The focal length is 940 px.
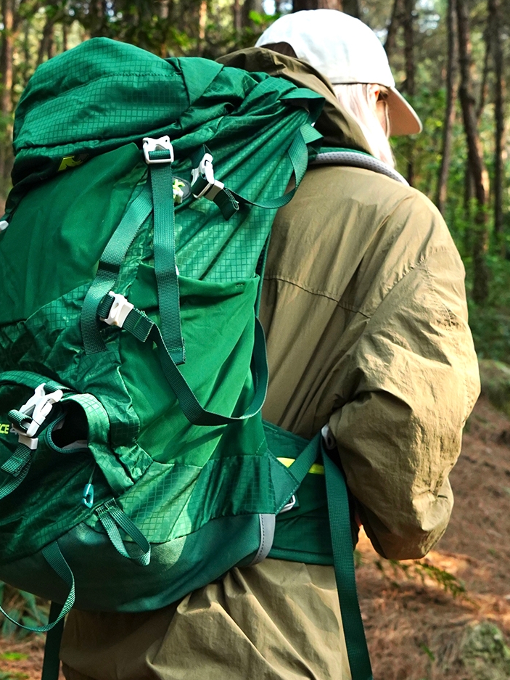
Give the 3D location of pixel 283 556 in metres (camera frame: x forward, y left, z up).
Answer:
(1.54, -0.05, -0.35)

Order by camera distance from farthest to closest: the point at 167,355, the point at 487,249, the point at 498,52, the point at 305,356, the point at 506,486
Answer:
the point at 498,52, the point at 487,249, the point at 506,486, the point at 305,356, the point at 167,355

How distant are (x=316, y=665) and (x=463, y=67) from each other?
13054mm

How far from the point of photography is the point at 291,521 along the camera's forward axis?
5.13 feet

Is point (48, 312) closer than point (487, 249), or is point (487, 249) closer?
point (48, 312)

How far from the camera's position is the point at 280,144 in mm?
1633

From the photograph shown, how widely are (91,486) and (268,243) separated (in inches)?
22.6

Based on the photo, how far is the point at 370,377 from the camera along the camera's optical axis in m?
1.49

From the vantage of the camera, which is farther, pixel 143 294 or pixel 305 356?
pixel 305 356

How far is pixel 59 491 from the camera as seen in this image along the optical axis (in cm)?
134

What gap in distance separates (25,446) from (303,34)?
3.60 feet

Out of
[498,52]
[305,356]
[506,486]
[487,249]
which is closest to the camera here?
[305,356]

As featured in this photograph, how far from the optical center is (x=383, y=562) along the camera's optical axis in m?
5.03

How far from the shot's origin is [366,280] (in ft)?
5.31

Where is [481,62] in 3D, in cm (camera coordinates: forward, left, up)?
(3225, -782, 961)

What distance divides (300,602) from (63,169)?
0.81m

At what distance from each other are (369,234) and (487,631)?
10.5ft

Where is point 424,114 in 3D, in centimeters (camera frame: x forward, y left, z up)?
(1544, -279, 373)

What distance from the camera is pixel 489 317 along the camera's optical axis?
41.3 feet

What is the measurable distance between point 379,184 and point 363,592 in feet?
11.1

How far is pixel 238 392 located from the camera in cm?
147

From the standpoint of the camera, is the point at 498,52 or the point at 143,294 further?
the point at 498,52

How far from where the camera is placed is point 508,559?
5.77m
